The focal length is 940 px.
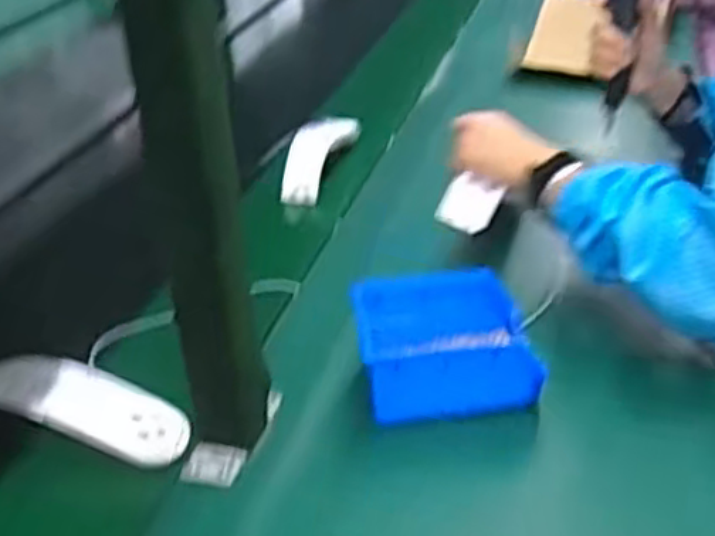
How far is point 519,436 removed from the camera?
2.326 ft

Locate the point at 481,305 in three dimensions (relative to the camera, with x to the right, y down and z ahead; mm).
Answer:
(102, 31, 769)

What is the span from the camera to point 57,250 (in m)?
1.526

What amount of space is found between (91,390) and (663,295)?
44.0 centimetres

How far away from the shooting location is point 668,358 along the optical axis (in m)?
0.778

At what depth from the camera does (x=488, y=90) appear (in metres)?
1.338

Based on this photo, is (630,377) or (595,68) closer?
(630,377)

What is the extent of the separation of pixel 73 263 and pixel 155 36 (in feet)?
3.441

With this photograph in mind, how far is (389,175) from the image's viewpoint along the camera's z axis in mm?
1167

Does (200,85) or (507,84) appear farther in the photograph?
(507,84)

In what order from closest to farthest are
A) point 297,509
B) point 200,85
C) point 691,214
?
point 200,85 < point 297,509 < point 691,214

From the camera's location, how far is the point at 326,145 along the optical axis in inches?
43.23

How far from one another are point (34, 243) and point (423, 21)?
0.845 meters

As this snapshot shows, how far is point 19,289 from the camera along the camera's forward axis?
153.5 cm

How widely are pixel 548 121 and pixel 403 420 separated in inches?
28.27

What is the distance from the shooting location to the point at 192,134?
1.897 ft

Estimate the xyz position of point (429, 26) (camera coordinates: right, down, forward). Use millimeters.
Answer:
(140, -472, 1833)

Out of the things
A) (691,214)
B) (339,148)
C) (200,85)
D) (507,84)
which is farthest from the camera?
(507,84)

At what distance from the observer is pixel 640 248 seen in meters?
0.718

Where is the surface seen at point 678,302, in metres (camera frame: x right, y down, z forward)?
(0.242, 0.026, 0.700)

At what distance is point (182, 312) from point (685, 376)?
407mm

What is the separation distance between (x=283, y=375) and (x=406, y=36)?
1.202 meters

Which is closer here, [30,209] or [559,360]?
[559,360]
